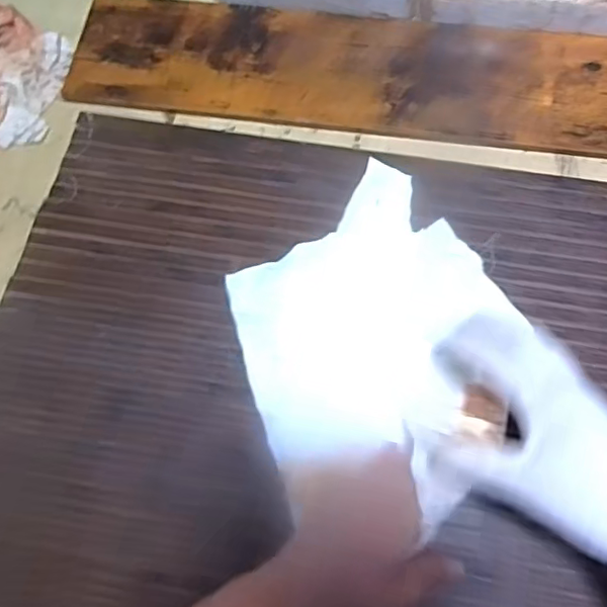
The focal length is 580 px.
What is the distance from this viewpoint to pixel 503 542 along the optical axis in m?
0.439

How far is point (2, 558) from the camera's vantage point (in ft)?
1.590

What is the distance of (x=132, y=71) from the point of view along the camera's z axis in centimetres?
62.2

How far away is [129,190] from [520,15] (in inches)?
16.45

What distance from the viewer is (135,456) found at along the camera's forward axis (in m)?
0.494

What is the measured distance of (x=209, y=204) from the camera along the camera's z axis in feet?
1.772

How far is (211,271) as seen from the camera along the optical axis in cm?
53.0

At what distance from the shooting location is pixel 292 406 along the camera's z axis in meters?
0.479

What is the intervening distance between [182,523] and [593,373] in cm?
34.4

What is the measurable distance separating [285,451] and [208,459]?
0.062 m

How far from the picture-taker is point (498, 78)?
0.558 metres

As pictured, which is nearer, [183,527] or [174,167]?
[183,527]

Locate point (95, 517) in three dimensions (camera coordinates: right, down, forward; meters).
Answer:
(-0.155, 0.160, 0.487)

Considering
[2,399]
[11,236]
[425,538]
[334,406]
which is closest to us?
[425,538]

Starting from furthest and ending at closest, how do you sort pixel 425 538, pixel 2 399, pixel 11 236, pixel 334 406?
pixel 11 236 > pixel 2 399 > pixel 334 406 > pixel 425 538

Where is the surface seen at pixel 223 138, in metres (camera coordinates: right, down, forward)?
(-0.073, -0.158, 0.550)

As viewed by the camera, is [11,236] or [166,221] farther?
[11,236]

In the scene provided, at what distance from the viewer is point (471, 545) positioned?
0.444 meters

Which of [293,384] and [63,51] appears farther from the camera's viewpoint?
[63,51]

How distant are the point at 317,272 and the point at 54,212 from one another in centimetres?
25.1

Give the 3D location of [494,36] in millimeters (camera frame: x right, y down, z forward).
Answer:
(205, -287, 583)

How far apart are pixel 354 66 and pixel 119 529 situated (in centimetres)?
47.4

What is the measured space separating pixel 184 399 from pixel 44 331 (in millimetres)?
137
